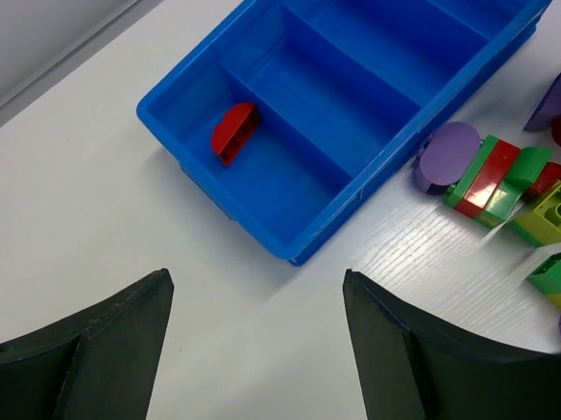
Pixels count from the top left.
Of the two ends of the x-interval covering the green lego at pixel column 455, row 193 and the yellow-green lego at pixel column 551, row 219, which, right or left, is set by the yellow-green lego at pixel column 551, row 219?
right
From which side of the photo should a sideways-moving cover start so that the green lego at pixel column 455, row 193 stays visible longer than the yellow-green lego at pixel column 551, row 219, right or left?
right
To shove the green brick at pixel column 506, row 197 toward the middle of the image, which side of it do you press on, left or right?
right
